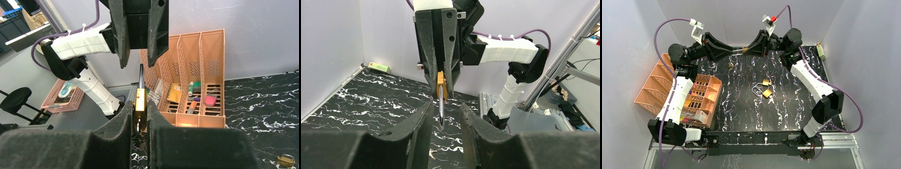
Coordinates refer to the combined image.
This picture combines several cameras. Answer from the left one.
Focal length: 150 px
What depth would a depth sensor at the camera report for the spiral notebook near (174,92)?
0.723 m

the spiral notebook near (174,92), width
0.059 m

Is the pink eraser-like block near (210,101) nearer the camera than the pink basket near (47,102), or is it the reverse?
The pink eraser-like block

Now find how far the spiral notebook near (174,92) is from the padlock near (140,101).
0.605 m

